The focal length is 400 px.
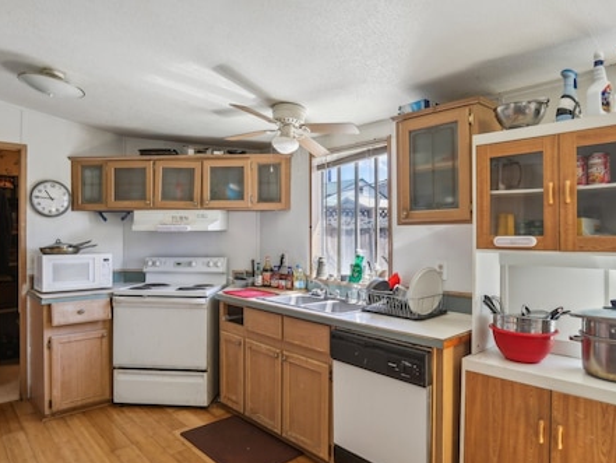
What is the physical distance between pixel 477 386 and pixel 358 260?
4.40ft

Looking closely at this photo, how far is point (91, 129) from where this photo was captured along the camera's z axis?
12.0ft

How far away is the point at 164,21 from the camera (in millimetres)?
1784

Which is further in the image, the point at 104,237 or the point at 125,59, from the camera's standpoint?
the point at 104,237

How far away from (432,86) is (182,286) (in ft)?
8.74

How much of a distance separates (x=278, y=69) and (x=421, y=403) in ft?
6.16

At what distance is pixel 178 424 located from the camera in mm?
2853

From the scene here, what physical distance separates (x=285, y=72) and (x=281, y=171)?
1325 mm

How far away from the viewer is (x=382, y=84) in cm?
234

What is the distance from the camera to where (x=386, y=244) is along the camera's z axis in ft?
9.62

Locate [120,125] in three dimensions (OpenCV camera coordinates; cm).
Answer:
(-164, -93, 348)

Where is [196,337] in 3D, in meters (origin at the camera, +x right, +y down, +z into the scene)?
(-0.88, 0.83, 3.11)

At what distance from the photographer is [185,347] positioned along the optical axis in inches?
122

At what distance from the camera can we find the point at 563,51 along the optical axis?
1850 millimetres

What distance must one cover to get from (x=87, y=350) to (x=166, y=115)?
192 centimetres

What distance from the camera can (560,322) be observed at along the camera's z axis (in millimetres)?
2006

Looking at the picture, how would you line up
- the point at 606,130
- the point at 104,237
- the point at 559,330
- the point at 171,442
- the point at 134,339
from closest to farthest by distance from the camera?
the point at 606,130 < the point at 559,330 < the point at 171,442 < the point at 134,339 < the point at 104,237

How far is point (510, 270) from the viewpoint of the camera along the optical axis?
2193 millimetres

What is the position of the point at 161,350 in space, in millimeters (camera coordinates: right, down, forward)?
(-1156, 935, 3127)

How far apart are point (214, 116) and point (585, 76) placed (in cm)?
238

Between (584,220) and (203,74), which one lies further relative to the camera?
(203,74)

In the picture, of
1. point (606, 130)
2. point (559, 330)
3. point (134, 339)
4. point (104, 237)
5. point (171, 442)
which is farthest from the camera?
point (104, 237)

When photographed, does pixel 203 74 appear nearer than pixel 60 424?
Yes
